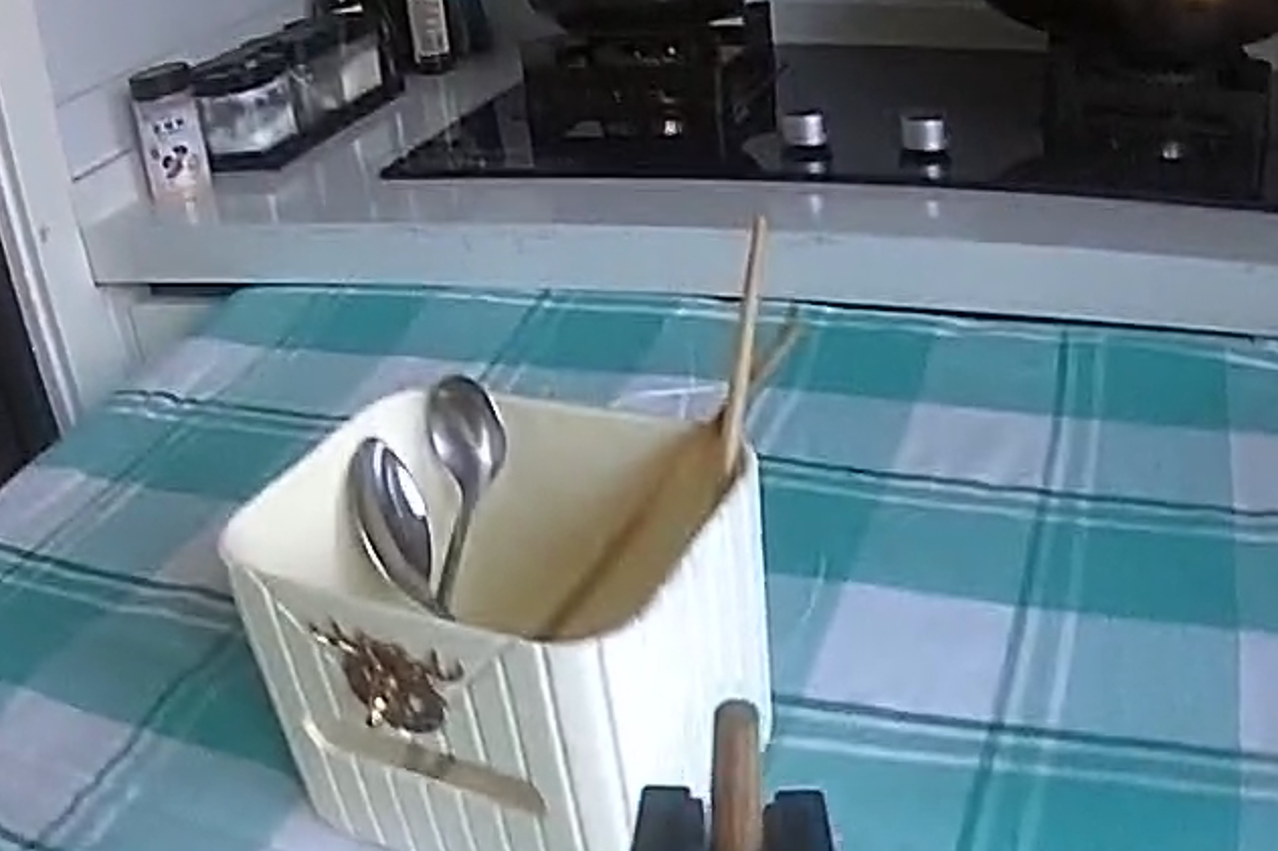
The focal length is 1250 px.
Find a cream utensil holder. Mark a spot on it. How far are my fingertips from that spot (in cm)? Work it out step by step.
Where the fingertips would meet: at (733, 835), depth ≈ 12.9 cm
Cream utensil holder: at (494, 750), depth ≈ 37.6 cm
Ahead = object depth - fingertip depth = 37.6 - 12.9 = 24.7 cm
Right of the fingertips ≈ -7.2 cm
Down from the fingertips ≈ 4.4 cm
Straight-line distance = √(ahead² + right² + down²) = √(24.7² + (-7.2)² + 4.4²) = 26.1 cm
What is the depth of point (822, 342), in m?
0.761
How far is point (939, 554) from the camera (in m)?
0.577
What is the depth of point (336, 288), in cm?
89.1
